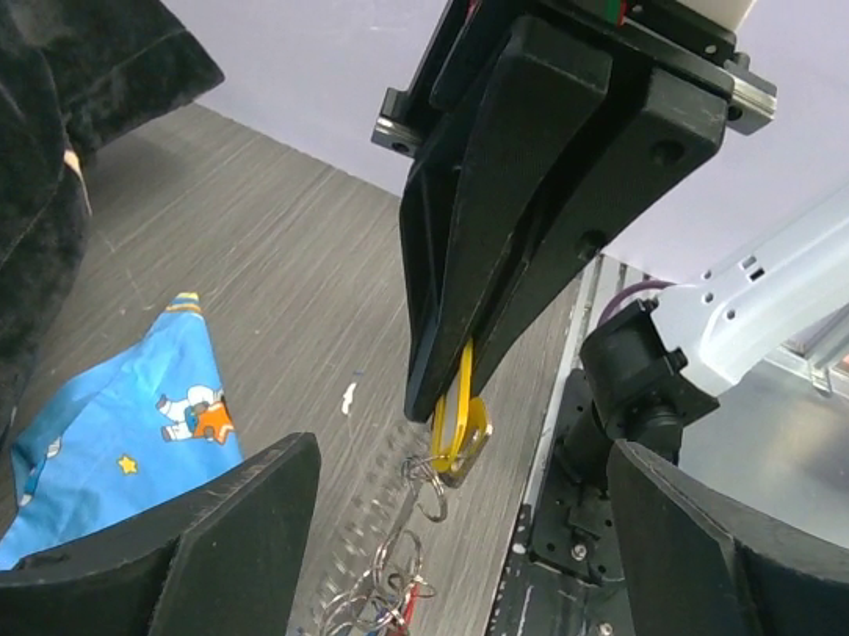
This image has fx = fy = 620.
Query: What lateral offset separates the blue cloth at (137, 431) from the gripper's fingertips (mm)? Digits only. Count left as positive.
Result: +205
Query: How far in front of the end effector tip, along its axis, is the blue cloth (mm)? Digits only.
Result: 133
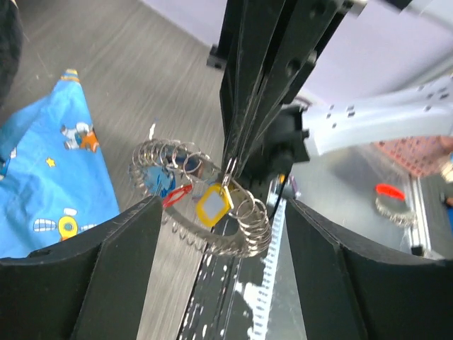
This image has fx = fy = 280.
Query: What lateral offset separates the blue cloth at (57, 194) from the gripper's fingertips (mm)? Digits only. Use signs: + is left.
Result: +202
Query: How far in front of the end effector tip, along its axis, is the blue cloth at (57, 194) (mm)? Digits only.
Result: 106
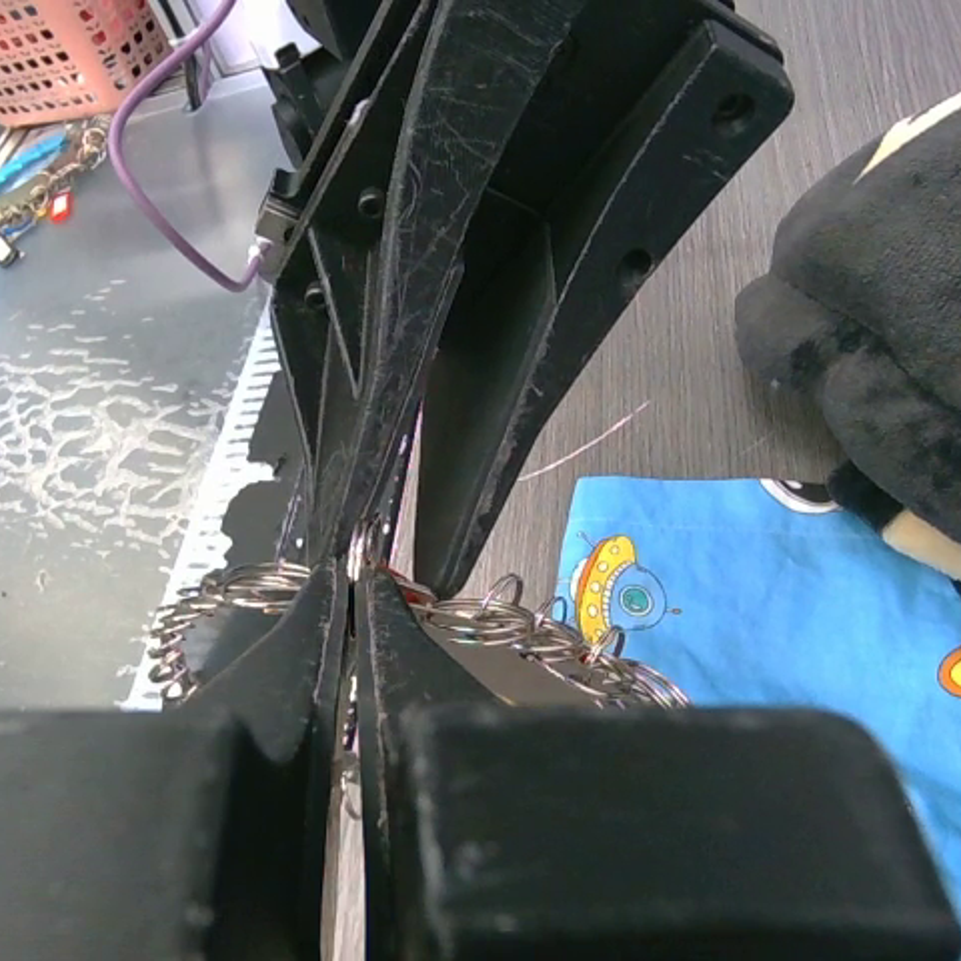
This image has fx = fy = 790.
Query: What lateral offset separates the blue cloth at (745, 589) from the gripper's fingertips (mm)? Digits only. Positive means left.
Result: -166
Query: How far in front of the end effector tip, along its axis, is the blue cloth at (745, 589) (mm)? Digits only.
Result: 101
